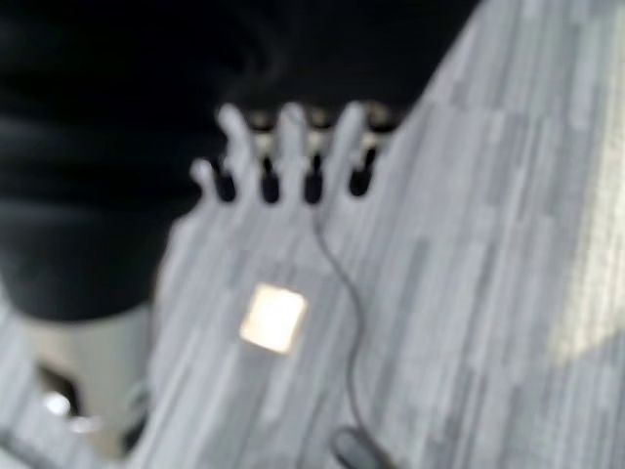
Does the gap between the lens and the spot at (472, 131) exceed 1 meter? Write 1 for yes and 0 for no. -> 0
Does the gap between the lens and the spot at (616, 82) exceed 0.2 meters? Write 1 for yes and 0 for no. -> 1
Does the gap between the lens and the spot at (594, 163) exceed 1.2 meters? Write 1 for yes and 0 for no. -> 0
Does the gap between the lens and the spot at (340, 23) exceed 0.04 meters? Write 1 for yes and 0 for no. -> 1
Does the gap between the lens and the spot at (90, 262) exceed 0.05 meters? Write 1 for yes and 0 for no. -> 1
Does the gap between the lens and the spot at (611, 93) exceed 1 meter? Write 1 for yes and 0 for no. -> 0
